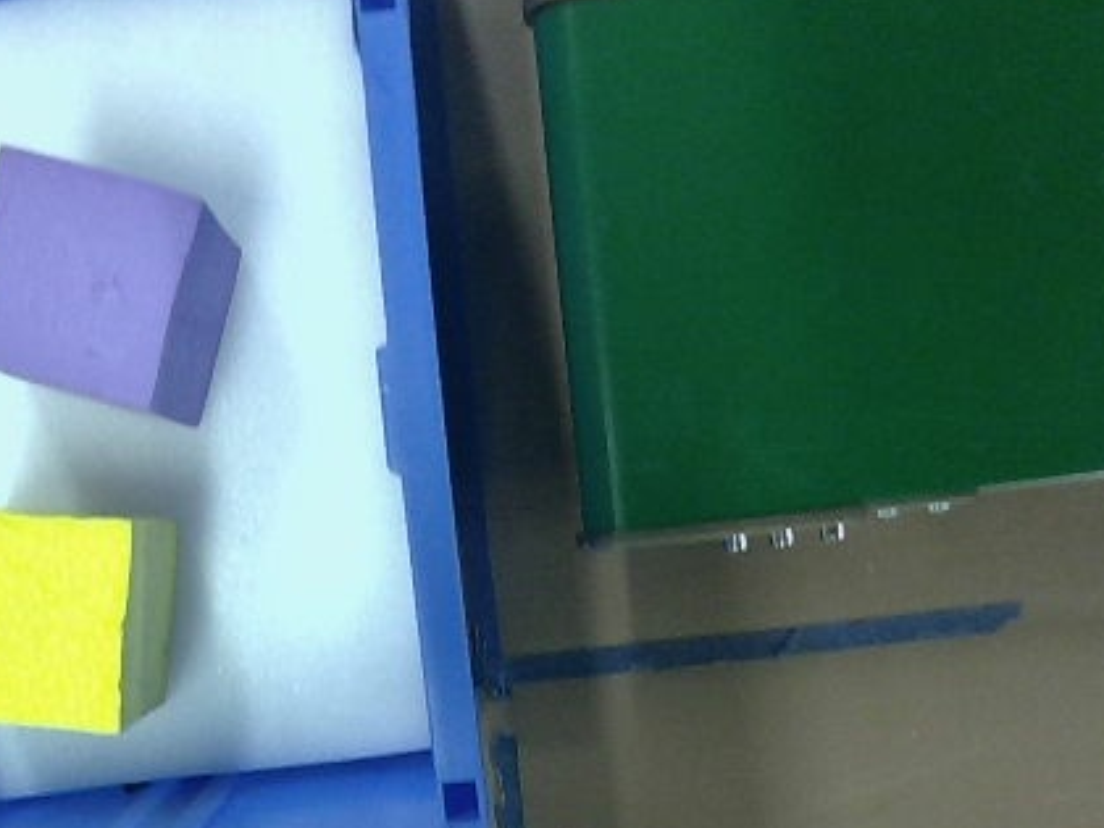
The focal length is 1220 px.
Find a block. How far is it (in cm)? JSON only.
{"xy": [51, 608], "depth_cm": 33.1}
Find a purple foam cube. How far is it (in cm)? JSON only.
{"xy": [103, 272], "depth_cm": 32.3}
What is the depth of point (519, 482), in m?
0.393
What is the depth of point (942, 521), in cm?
38.7
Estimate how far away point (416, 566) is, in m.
0.288
